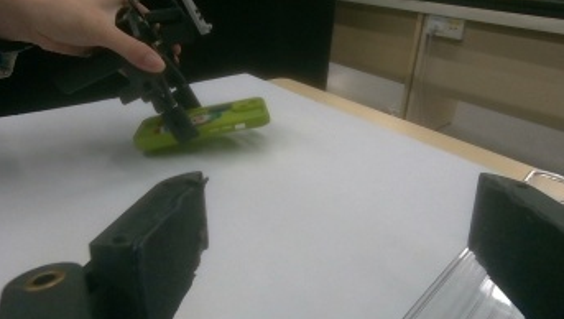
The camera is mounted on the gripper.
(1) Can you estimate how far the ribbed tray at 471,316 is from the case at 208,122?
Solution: 12.1 inches
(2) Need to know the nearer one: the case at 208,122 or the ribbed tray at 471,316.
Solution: The ribbed tray
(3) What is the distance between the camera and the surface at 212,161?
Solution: 15.8 inches
